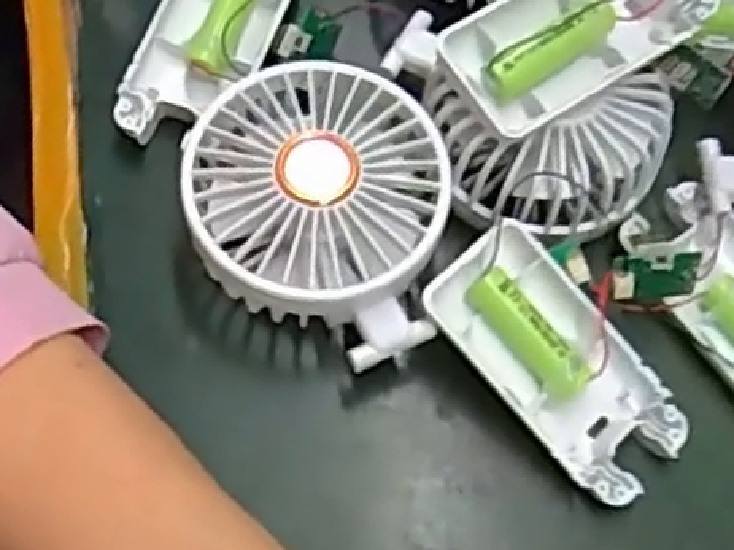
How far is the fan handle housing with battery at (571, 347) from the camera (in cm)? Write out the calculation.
Endpoints: (444, 268), (643, 494)
True size ~ 10.0 cm
Size in pixels = sqrt((643 - 444)**2 + (494 - 268)**2) = 301 px
Focal length ~ 1100 px
Depth = focal length * true size / size in pixels = 1100 * 10.0 / 301 = 36.5 cm
